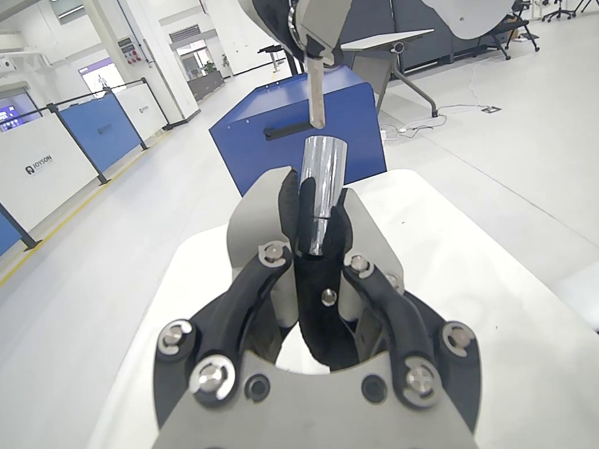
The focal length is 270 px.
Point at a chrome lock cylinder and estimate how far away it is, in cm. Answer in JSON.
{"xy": [320, 191], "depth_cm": 11.3}
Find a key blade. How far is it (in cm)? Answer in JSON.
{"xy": [316, 96], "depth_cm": 13.7}
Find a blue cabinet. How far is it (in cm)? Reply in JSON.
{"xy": [297, 123], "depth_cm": 64.4}
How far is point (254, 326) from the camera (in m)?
0.074
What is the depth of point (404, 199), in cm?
56.5
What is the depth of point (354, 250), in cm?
9.3
